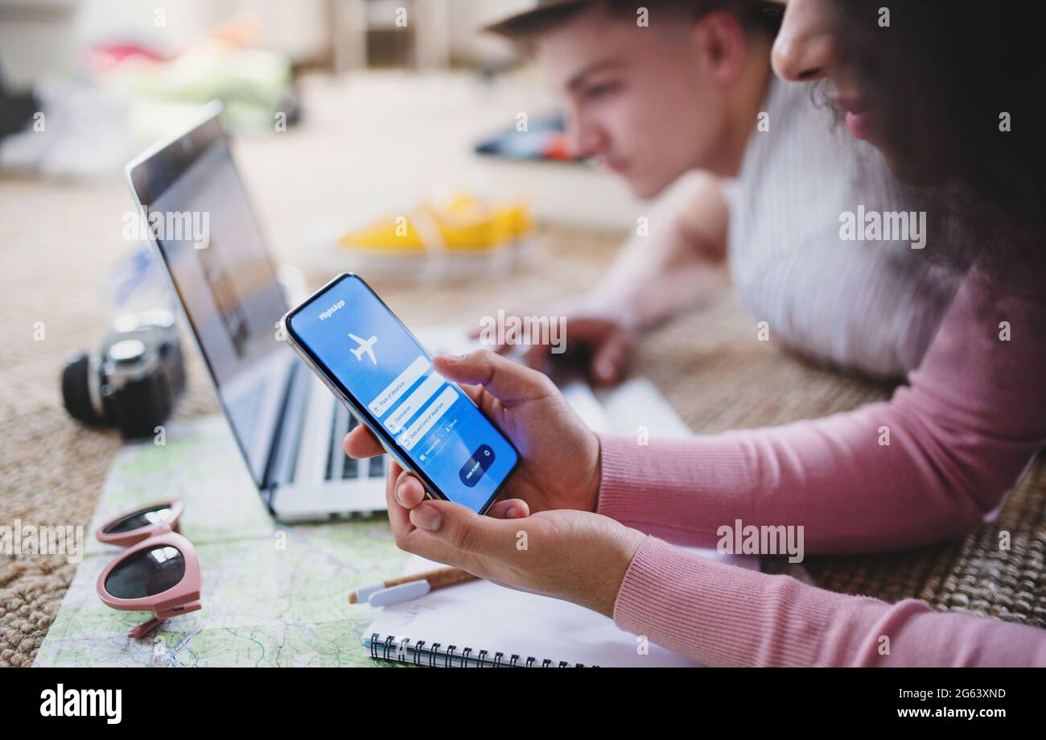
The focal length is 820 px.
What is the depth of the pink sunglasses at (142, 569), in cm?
49.6
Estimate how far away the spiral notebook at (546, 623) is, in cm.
47.8
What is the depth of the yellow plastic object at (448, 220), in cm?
109.1
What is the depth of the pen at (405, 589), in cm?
51.0
